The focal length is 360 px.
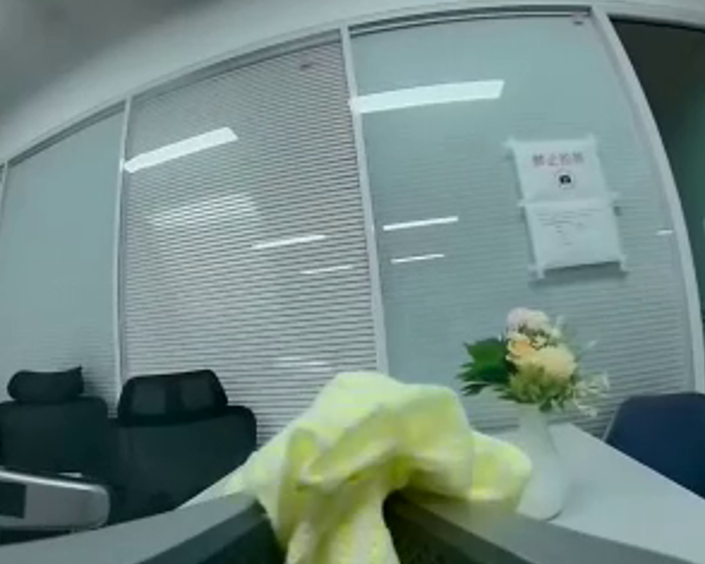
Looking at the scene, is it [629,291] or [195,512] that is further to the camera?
[629,291]

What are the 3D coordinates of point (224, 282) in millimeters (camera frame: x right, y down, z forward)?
(-483, -4, 1316)

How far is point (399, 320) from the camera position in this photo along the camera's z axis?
120.6cm

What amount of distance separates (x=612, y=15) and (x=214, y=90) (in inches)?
72.83

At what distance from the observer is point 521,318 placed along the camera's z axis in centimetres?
63.0

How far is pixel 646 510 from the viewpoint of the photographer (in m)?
0.443

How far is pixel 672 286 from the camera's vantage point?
41.72 inches

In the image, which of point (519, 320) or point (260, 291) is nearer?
point (519, 320)

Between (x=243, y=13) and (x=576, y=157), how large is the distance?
1.646m

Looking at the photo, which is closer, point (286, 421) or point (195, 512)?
point (195, 512)

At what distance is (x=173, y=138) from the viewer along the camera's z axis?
148.9 centimetres

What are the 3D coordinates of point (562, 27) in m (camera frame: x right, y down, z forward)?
(0.907, -1.106, 1.289)

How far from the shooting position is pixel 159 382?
1.098 meters

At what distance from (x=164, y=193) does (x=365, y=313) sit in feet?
3.321

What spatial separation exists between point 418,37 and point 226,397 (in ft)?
5.266

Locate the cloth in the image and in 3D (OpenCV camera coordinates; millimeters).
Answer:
(353, 524), at (1, 66, 86)

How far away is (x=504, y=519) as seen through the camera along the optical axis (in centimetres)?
7.3

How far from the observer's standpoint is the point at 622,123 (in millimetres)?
1179
